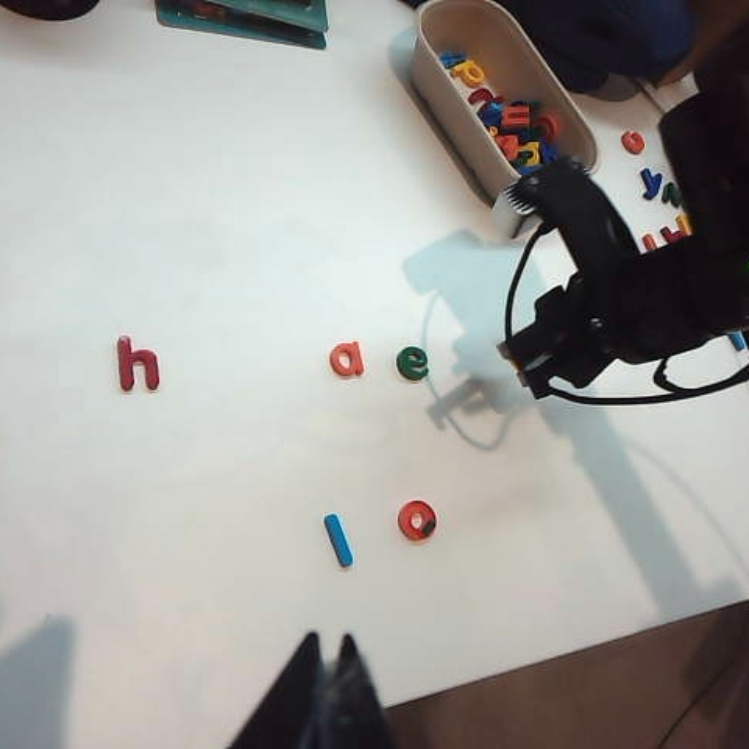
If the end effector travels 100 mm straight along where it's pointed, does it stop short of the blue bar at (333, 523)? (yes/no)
Yes.
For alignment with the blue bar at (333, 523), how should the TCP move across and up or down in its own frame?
Left by 31 mm and down by 202 mm.
